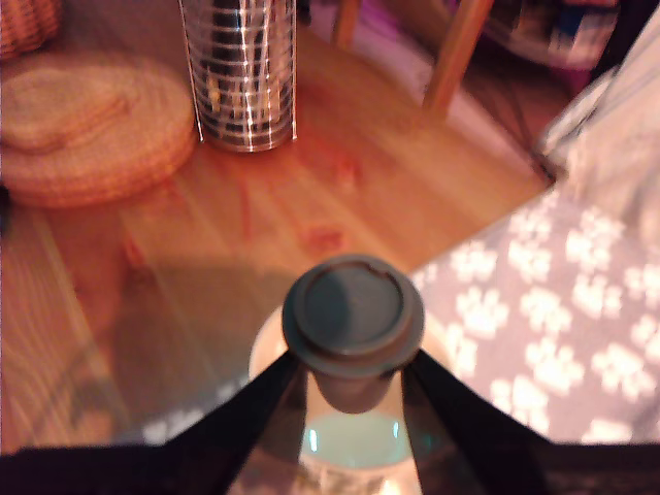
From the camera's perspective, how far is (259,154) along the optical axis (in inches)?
16.36

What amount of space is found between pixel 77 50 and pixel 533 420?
23.04 inches

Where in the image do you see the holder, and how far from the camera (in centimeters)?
(239, 72), 36.7 centimeters

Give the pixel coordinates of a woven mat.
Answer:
(94, 128)

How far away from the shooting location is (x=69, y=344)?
0.891ft

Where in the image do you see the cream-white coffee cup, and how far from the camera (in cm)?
(265, 350), 19.0 cm

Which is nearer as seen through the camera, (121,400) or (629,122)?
(121,400)

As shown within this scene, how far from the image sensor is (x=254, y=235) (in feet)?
1.126

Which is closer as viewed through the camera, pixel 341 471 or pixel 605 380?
pixel 341 471

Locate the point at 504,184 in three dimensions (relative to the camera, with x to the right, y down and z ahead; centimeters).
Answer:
(14.8, -5.9, 40.4)

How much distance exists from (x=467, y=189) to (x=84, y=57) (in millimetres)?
441

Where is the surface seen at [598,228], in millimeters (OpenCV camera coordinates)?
(206, -18, 363)

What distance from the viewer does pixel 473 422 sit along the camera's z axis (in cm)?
8.3

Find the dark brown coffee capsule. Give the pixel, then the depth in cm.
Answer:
[353,307], 11.2 cm

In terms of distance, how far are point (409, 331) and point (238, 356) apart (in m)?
0.183

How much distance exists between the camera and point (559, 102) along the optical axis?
213.0 cm

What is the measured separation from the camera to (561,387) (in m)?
0.267

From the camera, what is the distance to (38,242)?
32.6cm

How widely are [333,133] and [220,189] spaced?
0.431 ft

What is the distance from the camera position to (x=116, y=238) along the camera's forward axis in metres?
0.333

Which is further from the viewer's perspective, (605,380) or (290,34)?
(290,34)
